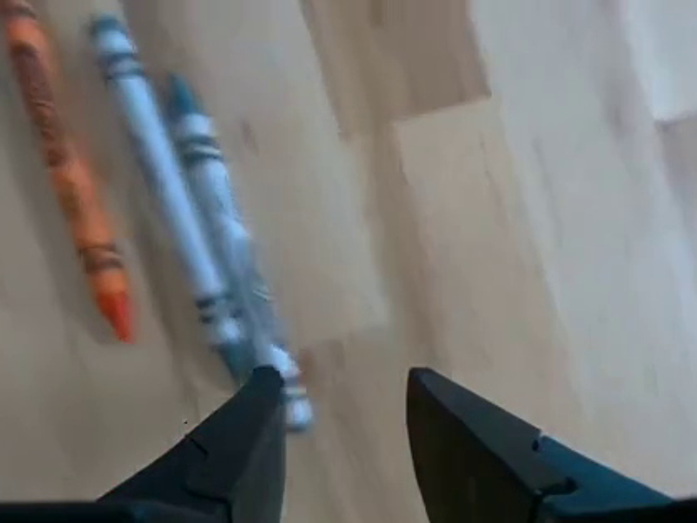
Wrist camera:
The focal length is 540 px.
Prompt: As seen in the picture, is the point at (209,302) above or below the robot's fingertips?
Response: The point at (209,302) appears above the robot's fingertips in the picture.

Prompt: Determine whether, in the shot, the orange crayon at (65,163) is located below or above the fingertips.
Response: The orange crayon at (65,163) appears above the fingertips in the shot.

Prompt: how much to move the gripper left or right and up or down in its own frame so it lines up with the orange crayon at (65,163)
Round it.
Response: You'd move 7 centimetres to the left and 4 centimetres up.

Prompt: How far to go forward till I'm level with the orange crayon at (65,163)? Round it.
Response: The orange crayon at (65,163) is 3 centimetres ahead.

